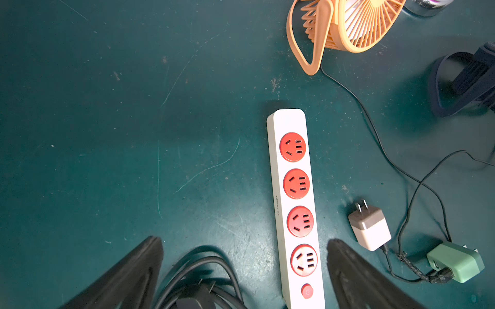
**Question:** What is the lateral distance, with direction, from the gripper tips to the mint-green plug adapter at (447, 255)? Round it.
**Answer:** Right by 12 inches

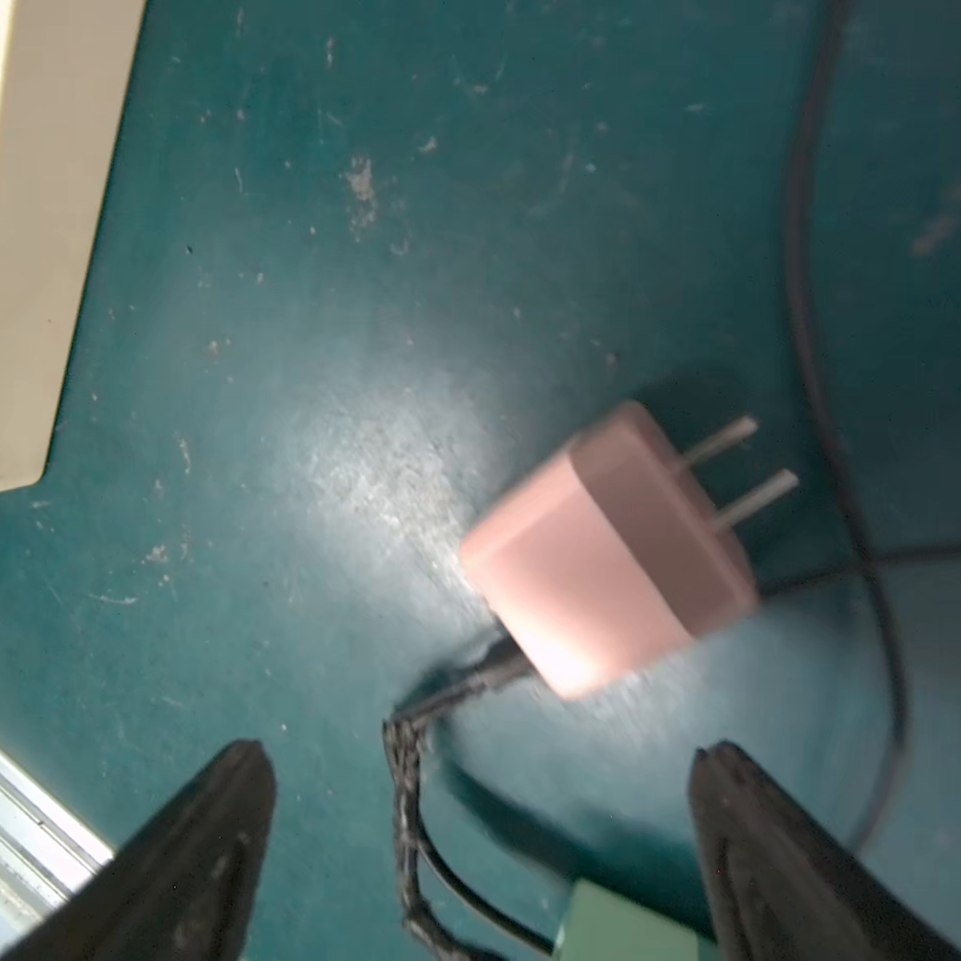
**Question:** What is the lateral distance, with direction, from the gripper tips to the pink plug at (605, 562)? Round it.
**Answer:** Right by 1 inch

